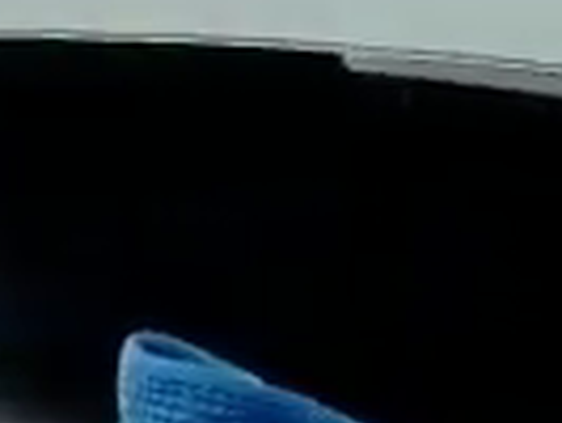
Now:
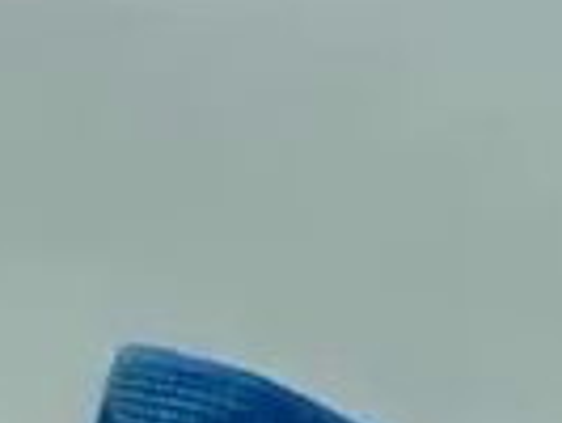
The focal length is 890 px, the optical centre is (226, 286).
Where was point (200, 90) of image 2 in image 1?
out of view
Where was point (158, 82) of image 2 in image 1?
out of view
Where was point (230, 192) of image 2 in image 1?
out of view
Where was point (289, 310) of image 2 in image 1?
out of view
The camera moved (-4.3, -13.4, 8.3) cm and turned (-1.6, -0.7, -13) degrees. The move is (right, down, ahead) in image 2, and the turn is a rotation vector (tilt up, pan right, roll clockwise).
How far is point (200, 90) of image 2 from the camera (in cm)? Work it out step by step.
In image 1: out of view, so can't triangulate
Estimated depth ≈ 20.2 cm
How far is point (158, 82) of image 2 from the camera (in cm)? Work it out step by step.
In image 1: out of view, so can't triangulate
Estimated depth ≈ 20.6 cm
